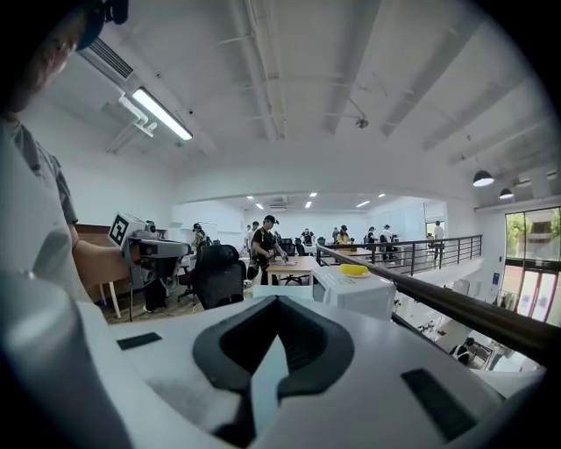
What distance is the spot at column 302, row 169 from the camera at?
249 cm
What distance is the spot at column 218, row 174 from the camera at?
267 cm
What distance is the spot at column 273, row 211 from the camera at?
530 cm
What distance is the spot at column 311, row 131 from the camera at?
252 cm
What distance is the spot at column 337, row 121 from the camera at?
208 cm
